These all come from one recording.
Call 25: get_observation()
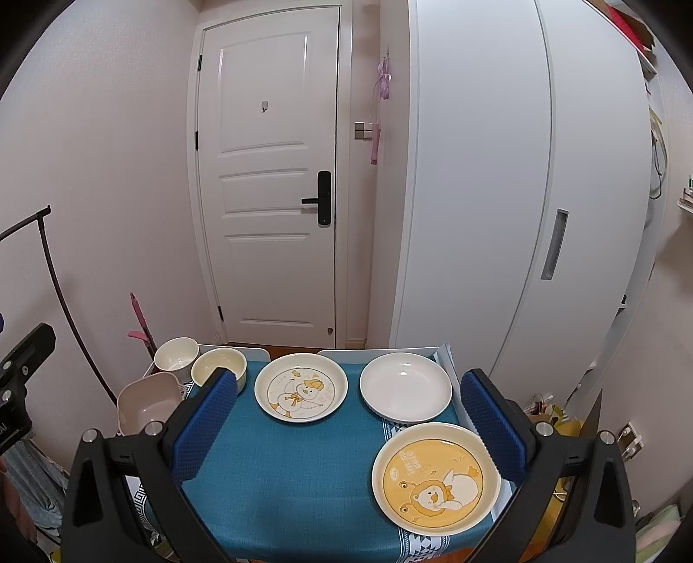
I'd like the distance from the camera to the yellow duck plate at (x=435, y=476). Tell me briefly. Estimated at 31.7 centimetres.
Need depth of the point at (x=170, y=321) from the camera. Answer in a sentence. It's 109.5 centimetres away.
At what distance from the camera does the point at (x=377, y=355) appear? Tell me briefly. Around 55.2 centimetres.
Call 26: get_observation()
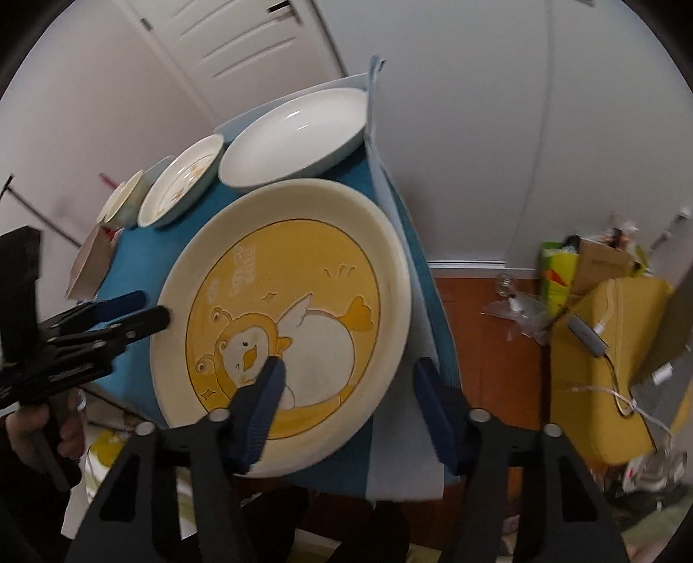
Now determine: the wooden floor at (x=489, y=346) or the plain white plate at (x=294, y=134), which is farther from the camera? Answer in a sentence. The wooden floor is further.
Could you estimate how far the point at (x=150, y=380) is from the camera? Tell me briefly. Approximately 20.9 centimetres.
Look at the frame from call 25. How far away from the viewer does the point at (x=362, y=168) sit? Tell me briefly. 117.8 centimetres from the camera.
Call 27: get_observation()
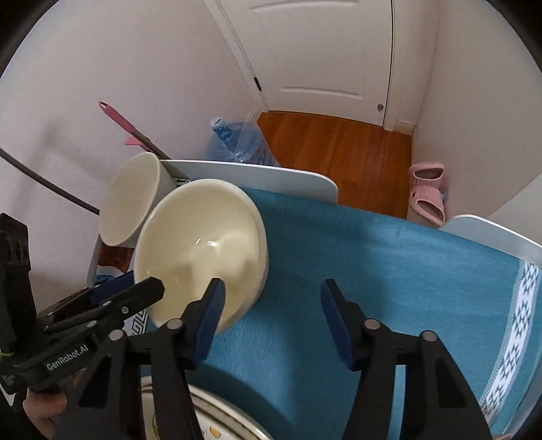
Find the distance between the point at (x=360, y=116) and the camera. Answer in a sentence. The camera is 98.7 centimetres from the point at (x=360, y=116).
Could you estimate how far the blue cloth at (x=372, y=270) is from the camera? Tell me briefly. Roughly 14.4 centimetres from the viewpoint.
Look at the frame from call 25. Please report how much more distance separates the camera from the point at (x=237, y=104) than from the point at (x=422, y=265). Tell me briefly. by 38.6 centimetres
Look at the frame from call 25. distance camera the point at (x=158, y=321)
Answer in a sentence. The depth is 100.1 centimetres.
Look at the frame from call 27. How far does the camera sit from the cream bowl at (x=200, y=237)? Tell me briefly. 17.3 centimetres.
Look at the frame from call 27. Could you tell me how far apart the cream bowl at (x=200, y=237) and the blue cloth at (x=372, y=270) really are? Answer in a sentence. They're about 14.4 centimetres apart.
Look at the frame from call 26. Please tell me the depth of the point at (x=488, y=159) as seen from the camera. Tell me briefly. 44.3 centimetres from the camera.
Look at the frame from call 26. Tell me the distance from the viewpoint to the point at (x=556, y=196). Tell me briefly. Roughly 44.5 centimetres from the viewpoint.
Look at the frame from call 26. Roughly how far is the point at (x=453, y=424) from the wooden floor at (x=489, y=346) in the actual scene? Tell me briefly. About 79.9 centimetres, straight-line.
